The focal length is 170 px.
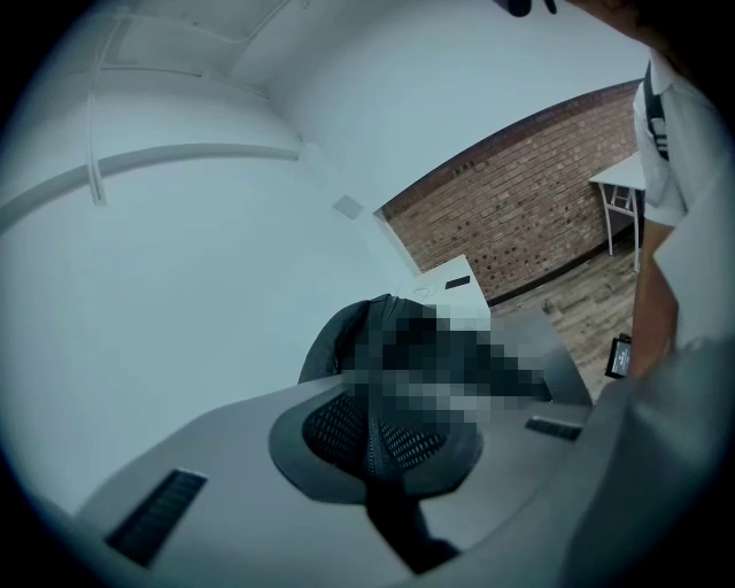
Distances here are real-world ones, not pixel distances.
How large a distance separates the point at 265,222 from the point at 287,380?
2.180 ft

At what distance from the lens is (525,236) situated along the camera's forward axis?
116.4cm

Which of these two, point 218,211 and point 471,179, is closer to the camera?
point 218,211

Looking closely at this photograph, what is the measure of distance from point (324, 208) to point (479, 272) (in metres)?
1.447

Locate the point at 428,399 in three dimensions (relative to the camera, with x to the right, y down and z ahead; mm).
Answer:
(29, 53, 72)

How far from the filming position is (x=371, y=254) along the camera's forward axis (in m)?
1.355

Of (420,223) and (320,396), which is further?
(420,223)

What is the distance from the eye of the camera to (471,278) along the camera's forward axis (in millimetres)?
950

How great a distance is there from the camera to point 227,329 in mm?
428

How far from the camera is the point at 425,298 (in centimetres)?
109.7

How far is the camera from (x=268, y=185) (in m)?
0.783

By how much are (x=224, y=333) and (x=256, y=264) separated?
28.1cm

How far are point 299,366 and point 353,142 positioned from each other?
150.3cm

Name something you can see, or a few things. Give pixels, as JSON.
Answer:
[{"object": "black mesh strap", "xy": [379, 432]}]

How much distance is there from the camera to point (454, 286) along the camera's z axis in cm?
99.9

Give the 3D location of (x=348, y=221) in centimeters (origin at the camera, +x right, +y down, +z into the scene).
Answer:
(-14.4, -52.2, 128.8)

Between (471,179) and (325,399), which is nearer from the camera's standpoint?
(325,399)

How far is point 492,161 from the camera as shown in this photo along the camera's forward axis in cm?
98.5
